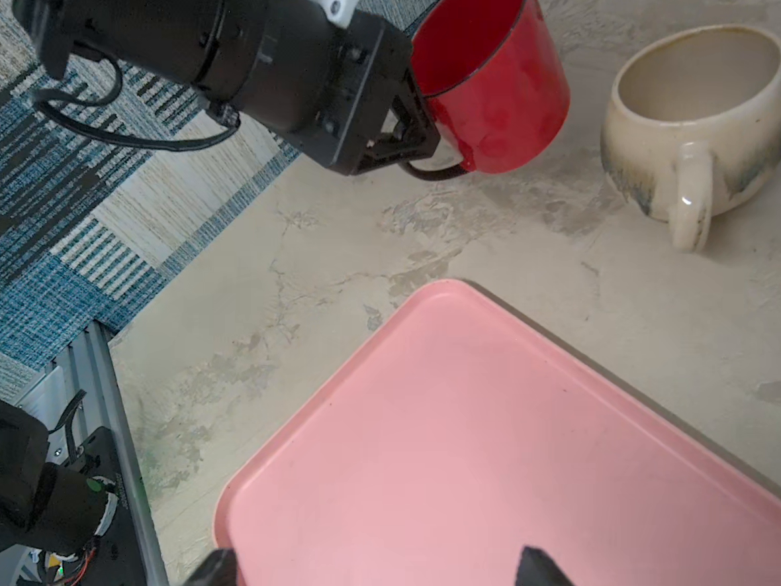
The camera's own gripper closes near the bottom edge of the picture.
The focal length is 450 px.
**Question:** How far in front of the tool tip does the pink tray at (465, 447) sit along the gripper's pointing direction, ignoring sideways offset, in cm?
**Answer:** about 16.9 centimetres

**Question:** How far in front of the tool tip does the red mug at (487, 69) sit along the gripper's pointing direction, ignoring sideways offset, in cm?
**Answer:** about 22.1 centimetres

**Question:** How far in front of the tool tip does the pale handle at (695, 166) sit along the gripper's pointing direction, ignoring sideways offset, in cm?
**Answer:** about 18.9 centimetres

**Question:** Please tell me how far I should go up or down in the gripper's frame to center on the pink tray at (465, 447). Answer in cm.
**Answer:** 11.5 centimetres down

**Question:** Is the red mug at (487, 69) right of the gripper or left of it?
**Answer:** right

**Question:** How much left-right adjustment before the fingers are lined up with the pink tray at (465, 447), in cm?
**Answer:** 6.2 centimetres right

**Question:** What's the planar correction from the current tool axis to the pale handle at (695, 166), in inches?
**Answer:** 6.9 inches right, then 2.0 inches up

